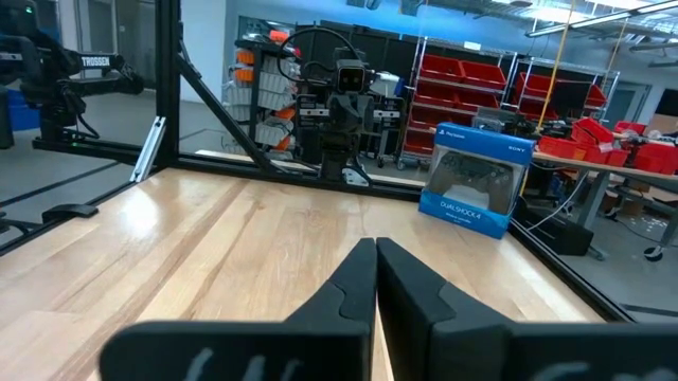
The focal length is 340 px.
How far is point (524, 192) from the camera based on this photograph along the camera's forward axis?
11.504ft

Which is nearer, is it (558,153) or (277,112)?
(558,153)

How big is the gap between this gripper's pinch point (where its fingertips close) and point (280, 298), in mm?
290

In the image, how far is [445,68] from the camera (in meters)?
3.831

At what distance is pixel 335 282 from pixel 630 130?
398.2 cm

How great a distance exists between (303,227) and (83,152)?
52.7cm

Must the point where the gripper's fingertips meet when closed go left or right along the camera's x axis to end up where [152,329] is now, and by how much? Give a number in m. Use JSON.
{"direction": "left", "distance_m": 0.030}

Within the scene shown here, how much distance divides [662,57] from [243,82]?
5.153 m

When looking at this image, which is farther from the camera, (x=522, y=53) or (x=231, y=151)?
(x=522, y=53)

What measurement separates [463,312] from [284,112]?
286.5 centimetres

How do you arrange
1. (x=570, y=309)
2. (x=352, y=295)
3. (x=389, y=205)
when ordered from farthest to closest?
1. (x=389, y=205)
2. (x=570, y=309)
3. (x=352, y=295)

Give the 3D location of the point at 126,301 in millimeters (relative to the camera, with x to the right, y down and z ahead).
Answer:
(-209, 107, 332)

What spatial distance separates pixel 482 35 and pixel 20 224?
5008 millimetres

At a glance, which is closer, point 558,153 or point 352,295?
point 352,295

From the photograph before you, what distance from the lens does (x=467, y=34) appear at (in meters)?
4.401

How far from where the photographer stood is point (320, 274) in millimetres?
427

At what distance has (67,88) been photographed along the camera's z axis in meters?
0.679

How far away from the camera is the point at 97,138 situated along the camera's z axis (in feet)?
2.480

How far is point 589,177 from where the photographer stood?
2.910 metres

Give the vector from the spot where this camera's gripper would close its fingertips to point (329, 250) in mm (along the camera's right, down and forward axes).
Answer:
(-25, 65, 380)

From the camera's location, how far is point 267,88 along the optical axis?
251.7cm

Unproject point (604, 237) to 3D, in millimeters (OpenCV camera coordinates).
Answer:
(2310, 404, 2969)

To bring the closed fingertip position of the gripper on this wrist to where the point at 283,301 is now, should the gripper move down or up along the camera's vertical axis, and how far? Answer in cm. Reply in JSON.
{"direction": "down", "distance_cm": 10.0}

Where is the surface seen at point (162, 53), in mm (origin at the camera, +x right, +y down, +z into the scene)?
(-343, -267, 657)

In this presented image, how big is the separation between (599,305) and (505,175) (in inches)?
9.56

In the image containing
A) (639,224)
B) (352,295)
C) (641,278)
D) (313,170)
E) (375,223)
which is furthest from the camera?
(639,224)

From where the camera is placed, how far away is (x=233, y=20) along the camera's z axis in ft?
14.887
